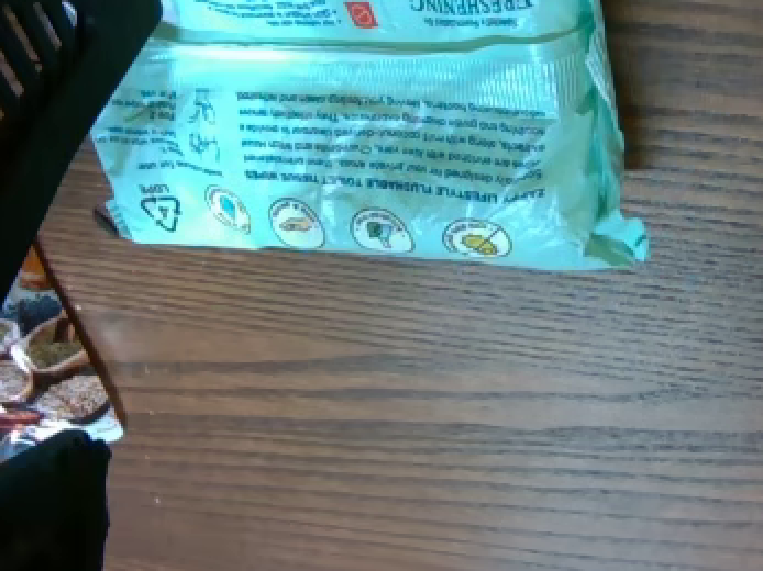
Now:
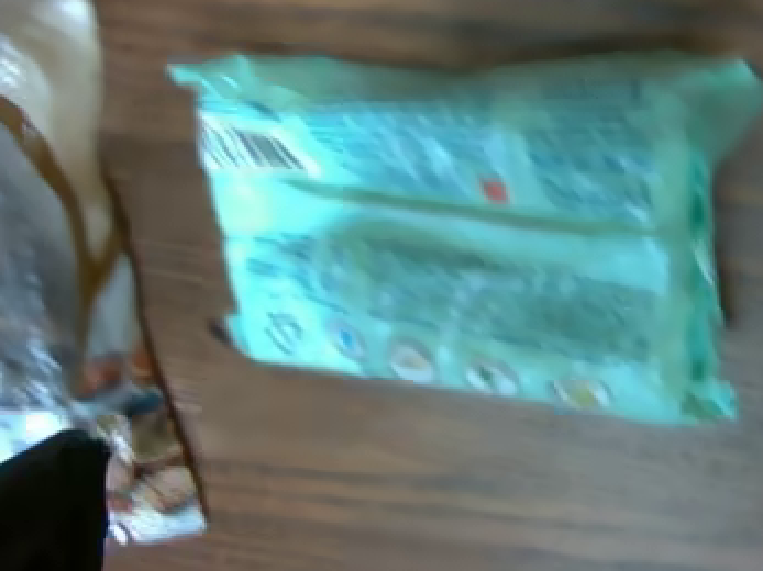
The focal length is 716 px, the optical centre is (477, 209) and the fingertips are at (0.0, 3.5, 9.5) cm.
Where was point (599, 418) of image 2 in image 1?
[503, 270]
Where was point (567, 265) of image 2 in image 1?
[448, 92]
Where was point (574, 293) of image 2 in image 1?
[459, 124]
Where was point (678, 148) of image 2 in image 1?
out of view
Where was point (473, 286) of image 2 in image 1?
[351, 129]
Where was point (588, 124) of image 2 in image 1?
out of view
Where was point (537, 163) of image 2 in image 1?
out of view
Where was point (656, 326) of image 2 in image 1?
[549, 153]
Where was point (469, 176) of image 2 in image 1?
out of view
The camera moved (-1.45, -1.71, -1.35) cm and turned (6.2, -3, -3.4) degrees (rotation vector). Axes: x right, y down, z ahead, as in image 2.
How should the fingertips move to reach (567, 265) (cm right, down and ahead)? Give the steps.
Same point in image 1: (448, 92)
Lens distortion: small
Without the rotation = (448, 92) rotated by (-6.2, 3, 3.4) degrees = (490, 170)
Shift in y = 170 - 265 = -95 px
Pixels from centre = 170 - 209 = -39 px
Depth = (focal length * move down - pixels from centre * move ahead) / shift = (716 * (-1.71) - (-39) * (-1.35)) / (-95) = (-1224.36 - 52.65) / (-95) = -1277.01 / (-95) = 13.4 cm
Right of the camera = (x - centre x) * depth / focal length = (567 - 477) * 13.4 / 716 = 1.7 cm
Down from the camera = (y - centre y) * depth / focal length = (265 - 209) * 13.4 / 716 = 1.0 cm
From the fingertips = (right, down, depth) - fingertips = (1.7, 1.0, 13.4) - (0.0, 3.5, 9.5) = (1.7, -2.5, 3.9) cm
Is that point where the fingertips would close? no
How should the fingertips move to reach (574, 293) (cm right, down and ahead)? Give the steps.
Same point in image 1: (459, 124)
Lens distortion: small
Without the rotation = (459, 124) rotated by (-6.2, 3, 3.4) degrees = (499, 202)
Shift in y = 202 - 293 = -91 px
Pixels from centre = 202 - 209 = -7 px
Depth = (focal length * move down - pixels from centre * move ahead) / shift = (716 * (-1.71) - (-7) * (-1.35)) / (-91) = (-1224.36 - 9.45) / (-91) = -1233.81 / (-91) = 13.6 cm
Right of the camera = (x - centre x) * depth / focal length = (574 - 477) * 13.6 / 716 = 1.8 cm
Down from the camera = (y - centre y) * depth / focal length = (293 - 209) * 13.6 / 716 = 1.6 cm
From the fingertips = (right, down, depth) - fingertips = (1.8, 1.6, 13.6) - (0.0, 3.5, 9.5) = (1.8, -1.9, 4.1) cm
Is that point where the fingertips would close? no
